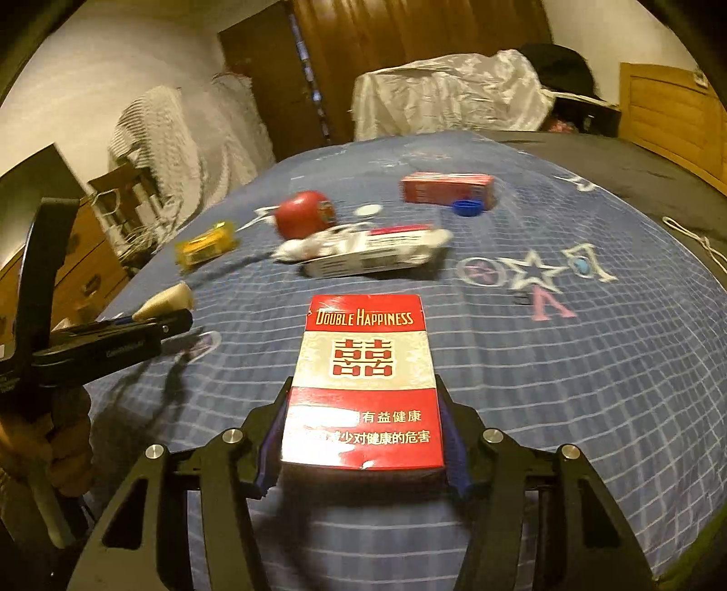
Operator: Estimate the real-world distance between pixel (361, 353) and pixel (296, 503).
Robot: In the real scene, pixel (361, 353) and pixel (296, 503) are separated by 0.066 meters, point to point.
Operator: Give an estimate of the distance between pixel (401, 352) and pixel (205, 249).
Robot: A string stretched from pixel (401, 352) to pixel (205, 249) would measure 0.338 meters.
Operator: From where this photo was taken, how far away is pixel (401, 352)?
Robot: The camera's distance to pixel (401, 352) comes out to 0.109 meters.
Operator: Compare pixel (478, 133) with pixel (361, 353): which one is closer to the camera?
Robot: When pixel (478, 133) and pixel (361, 353) are compared by distance to the camera, the closer is pixel (361, 353).
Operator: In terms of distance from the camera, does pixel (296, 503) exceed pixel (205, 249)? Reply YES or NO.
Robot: NO
